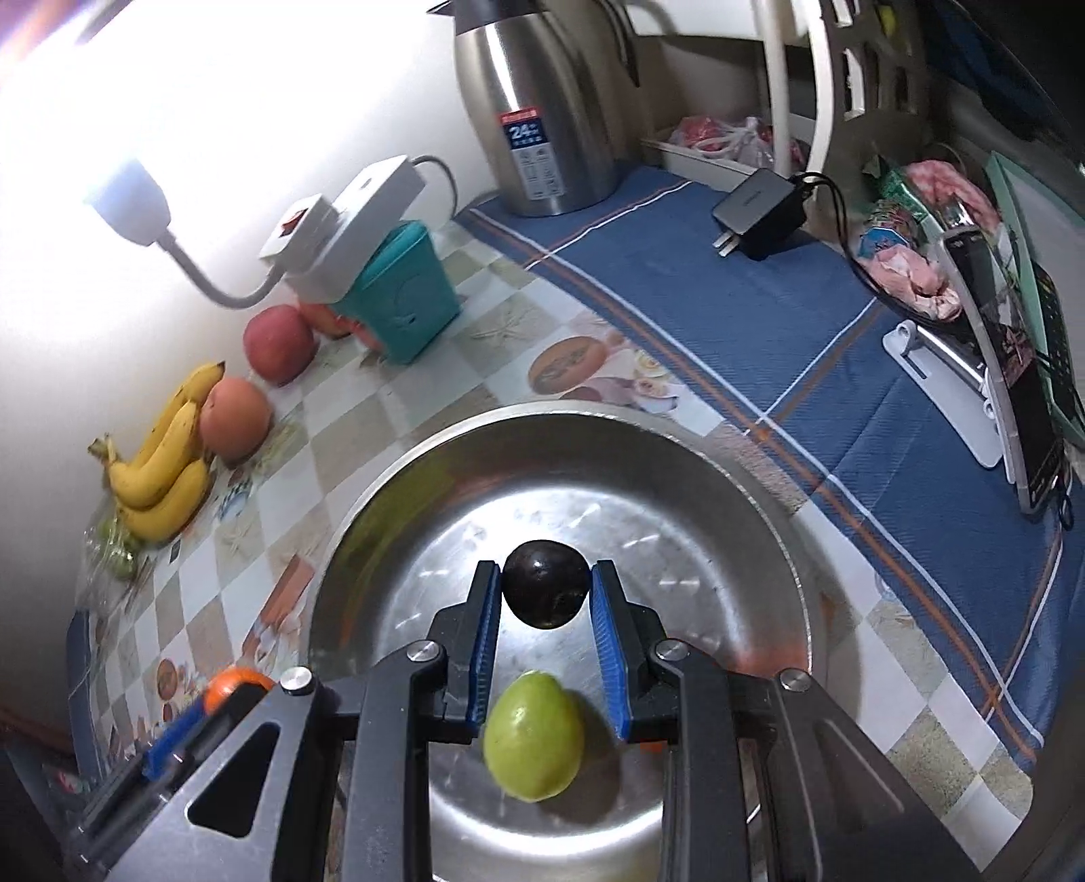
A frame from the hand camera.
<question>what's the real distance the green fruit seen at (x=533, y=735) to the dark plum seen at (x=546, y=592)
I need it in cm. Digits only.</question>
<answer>6</answer>
